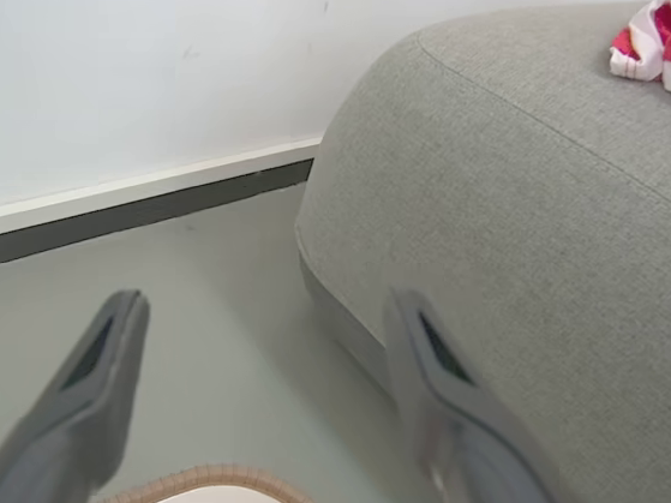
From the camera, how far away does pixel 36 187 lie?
1.881 ft

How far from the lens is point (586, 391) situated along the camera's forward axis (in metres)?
0.39

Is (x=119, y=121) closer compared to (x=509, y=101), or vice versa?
(x=509, y=101)

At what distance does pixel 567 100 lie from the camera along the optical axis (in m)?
0.41

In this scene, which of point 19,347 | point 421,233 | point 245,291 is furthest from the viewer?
point 245,291

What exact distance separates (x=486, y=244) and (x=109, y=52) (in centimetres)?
38.7

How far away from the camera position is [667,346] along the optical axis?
0.35 metres

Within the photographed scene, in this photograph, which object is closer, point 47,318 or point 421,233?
point 421,233

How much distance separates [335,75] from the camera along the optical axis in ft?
2.53

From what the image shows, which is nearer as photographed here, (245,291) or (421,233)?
(421,233)

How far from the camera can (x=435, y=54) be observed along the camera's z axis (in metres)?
0.46

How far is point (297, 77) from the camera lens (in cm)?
72.9

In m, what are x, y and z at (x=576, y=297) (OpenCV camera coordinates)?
(0.146, 0.028, 0.379)

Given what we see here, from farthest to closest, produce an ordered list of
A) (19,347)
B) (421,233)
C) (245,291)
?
1. (245,291)
2. (19,347)
3. (421,233)

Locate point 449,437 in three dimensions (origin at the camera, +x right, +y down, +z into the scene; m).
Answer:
(0.015, 0.025, 0.081)

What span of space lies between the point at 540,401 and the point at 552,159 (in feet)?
0.53

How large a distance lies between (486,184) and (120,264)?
1.379 ft

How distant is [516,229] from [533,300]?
0.05 m

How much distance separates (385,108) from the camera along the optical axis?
18.30 inches

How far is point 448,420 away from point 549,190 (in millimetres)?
337

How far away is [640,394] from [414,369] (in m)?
0.33

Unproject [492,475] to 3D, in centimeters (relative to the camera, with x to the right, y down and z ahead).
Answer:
(1.9, 2.7, 7.3)

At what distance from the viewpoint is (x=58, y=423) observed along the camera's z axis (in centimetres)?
7.4
